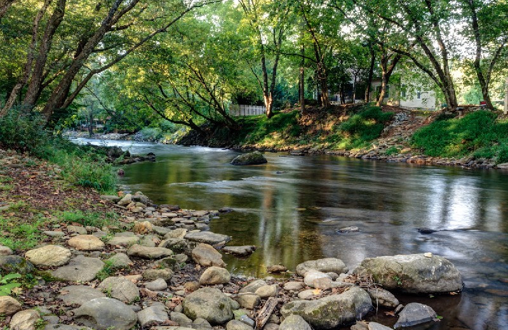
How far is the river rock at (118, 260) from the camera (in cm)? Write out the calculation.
Edges: (107, 260), (131, 260)
Physical size: about 28.3 cm
Size in the image = 131 - 107 = 24 px
Focal length: about 400 px
Depth = focal length * physical size / size in the image = 400 * 28.3 / 24 = 471.7 cm
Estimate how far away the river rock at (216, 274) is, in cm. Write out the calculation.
Edges: (198, 279), (230, 276)
Physical size: about 39.2 cm
Size in the image = sqrt((230 - 198)^2 + (279 - 276)^2) = 32 px
Depth = focal length * physical size / size in the image = 400 * 39.2 / 32 = 490.0 cm
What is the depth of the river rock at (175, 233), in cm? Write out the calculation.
Edges: (165, 233), (186, 233)
Physical size: about 35.4 cm
Size in the image = 186 - 165 = 21 px
Depth = focal length * physical size / size in the image = 400 * 35.4 / 21 = 674.3 cm
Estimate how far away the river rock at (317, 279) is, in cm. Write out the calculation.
Edges: (303, 275), (331, 282)
Physical size: about 35.3 cm
Size in the image = sqrt((331 - 303)^2 + (282 - 275)^2) = 29 px
Depth = focal length * physical size / size in the image = 400 * 35.3 / 29 = 486.9 cm
